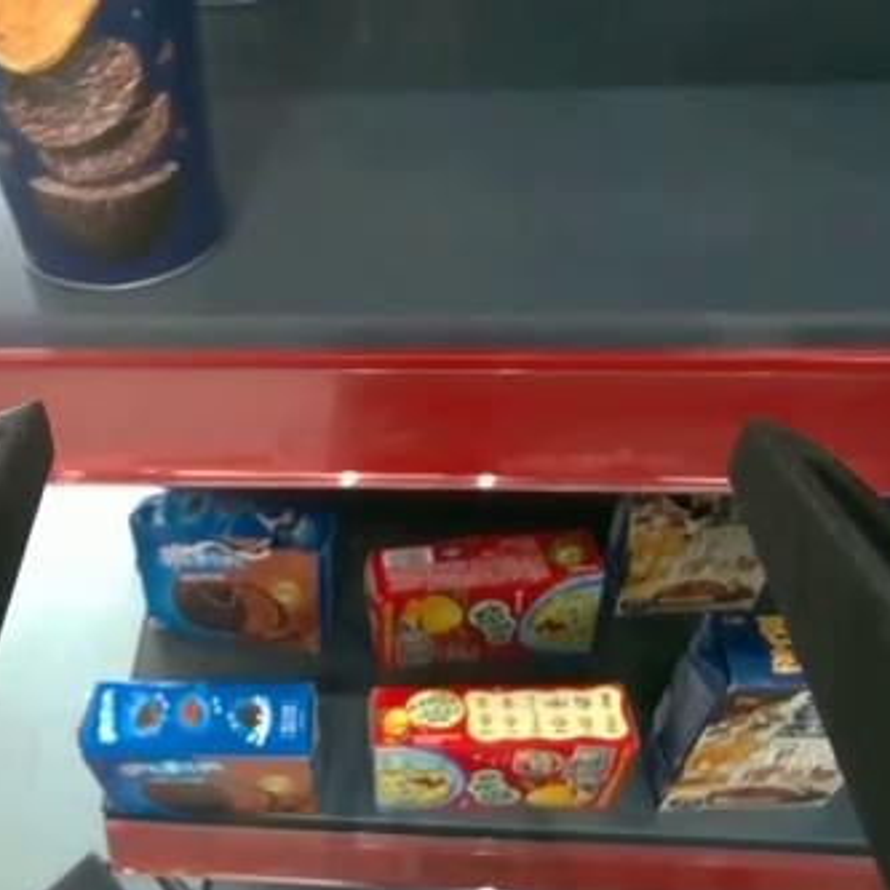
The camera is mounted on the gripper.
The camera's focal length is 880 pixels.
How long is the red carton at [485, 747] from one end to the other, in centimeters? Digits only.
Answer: 14.9
